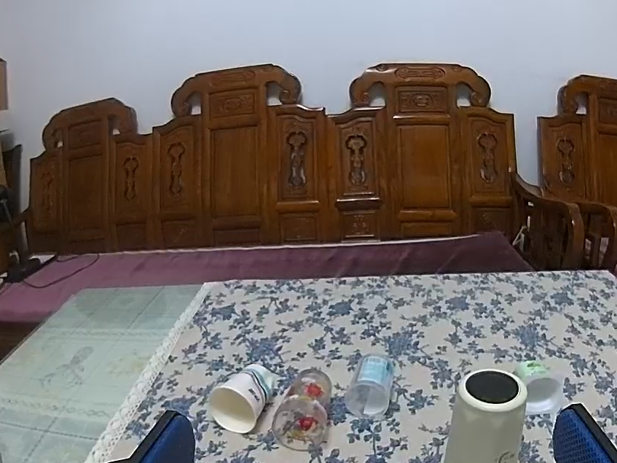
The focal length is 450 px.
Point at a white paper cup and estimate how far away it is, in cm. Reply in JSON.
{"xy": [241, 399], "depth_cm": 54.1}
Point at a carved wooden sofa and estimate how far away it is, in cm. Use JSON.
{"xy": [267, 197], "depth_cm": 164.0}
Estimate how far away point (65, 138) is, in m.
1.568
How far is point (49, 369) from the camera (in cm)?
67.3
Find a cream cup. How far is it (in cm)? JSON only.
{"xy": [486, 438], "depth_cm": 40.3}
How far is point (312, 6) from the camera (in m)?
1.463
